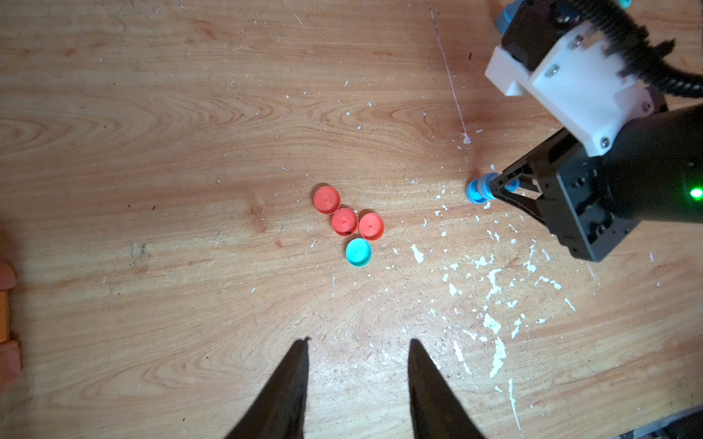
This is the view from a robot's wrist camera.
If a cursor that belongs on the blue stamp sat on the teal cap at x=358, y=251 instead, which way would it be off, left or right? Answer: Left
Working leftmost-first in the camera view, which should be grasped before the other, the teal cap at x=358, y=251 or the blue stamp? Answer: The teal cap
